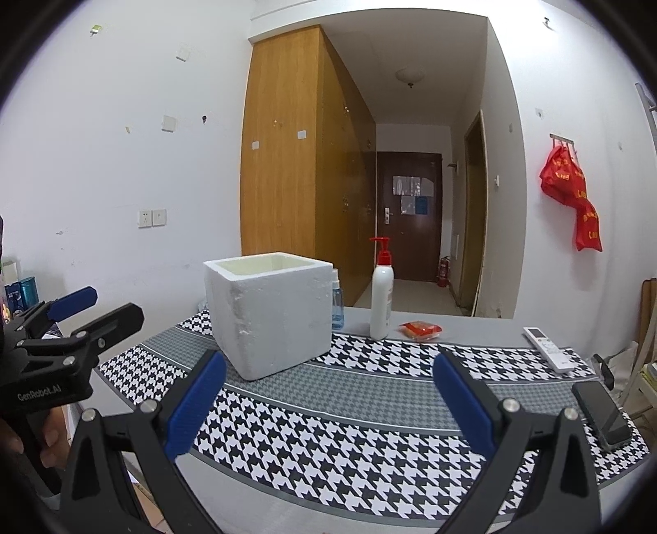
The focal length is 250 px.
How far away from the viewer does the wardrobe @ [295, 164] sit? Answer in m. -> Somewhere near 1.498 m.
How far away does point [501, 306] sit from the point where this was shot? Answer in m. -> 1.385 m, roughly.
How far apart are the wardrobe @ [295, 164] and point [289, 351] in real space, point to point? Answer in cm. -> I get 141.3 cm.
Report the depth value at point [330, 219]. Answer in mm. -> Depth: 1823 mm.
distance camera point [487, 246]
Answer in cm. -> About 177.7 cm.
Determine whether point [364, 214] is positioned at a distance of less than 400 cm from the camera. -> yes
